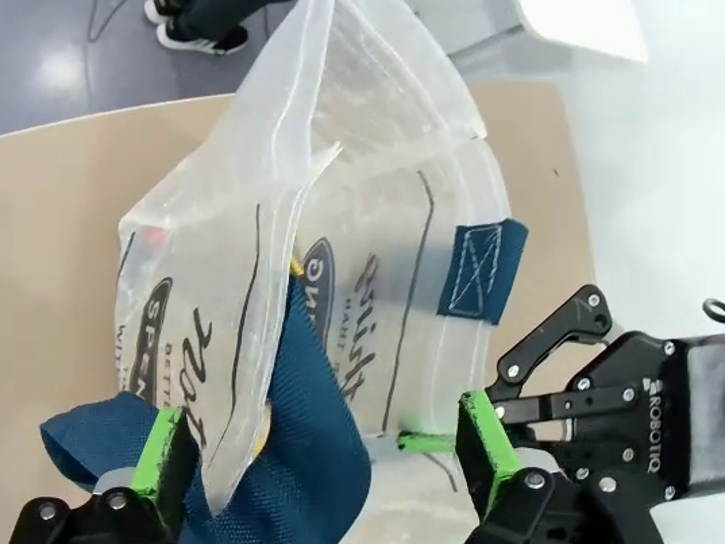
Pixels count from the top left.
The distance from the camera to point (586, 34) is 31.4 inches.
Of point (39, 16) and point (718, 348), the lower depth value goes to point (718, 348).
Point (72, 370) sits 13.3 inches from the camera.
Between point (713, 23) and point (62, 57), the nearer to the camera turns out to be point (713, 23).
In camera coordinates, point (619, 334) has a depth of 7.8 inches.
